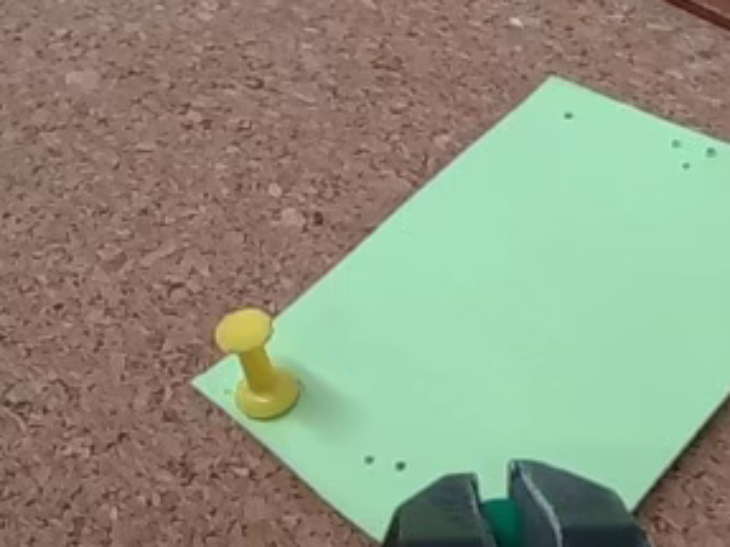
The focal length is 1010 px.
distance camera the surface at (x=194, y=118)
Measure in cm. 16.6 cm.
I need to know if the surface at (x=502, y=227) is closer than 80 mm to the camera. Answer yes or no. No.
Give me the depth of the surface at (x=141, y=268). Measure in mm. 143 mm.
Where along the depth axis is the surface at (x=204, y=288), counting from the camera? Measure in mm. 139 mm.
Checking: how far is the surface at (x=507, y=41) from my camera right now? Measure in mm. 173 mm.
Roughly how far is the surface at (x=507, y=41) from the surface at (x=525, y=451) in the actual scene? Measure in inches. 3.3 in.
